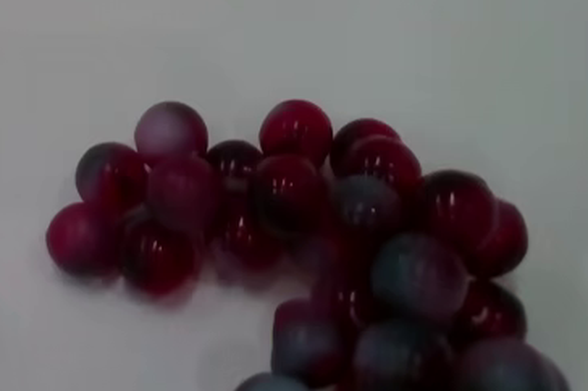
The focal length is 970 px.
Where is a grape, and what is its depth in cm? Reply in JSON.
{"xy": [170, 130], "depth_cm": 24.5}
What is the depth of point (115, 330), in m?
0.236
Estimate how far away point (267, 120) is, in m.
0.245
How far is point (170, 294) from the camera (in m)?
0.241
